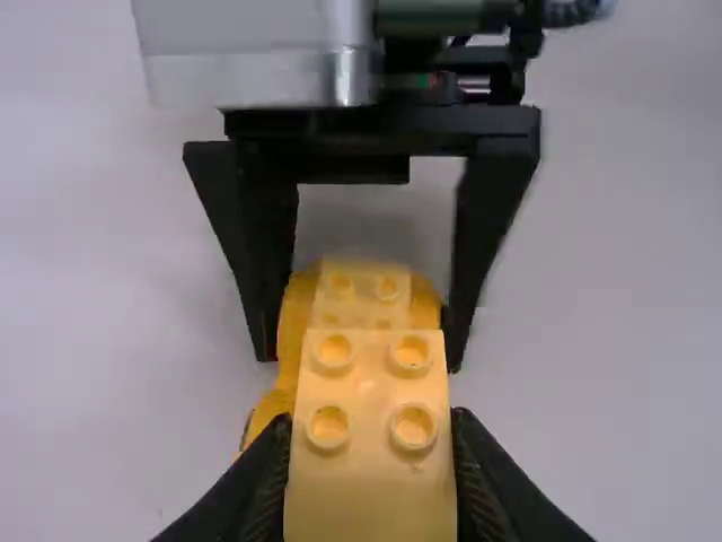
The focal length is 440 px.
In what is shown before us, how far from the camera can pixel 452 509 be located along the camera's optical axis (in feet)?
0.262

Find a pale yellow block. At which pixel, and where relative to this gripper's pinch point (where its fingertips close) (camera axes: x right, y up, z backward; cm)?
[371,491], offset (0.0, -0.5, 1.4)

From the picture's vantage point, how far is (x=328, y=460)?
0.082m

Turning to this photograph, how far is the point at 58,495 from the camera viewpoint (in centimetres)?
14.3

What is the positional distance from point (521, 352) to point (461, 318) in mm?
55

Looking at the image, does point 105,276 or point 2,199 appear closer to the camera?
point 105,276

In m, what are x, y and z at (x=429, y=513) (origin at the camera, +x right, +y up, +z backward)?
(0.011, -0.043, -0.080)

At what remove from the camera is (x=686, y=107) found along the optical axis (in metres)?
0.305

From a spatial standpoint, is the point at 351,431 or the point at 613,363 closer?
the point at 351,431

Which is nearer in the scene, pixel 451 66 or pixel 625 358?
pixel 451 66

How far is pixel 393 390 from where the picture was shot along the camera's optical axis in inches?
3.57

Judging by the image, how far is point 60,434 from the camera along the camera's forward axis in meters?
0.154

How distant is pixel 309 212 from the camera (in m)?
0.223

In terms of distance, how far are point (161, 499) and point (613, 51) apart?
416 mm

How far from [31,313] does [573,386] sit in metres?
0.225

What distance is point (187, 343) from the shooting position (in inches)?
6.99

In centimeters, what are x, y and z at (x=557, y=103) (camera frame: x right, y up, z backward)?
(12.7, 11.7, -29.7)

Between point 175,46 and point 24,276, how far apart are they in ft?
0.530
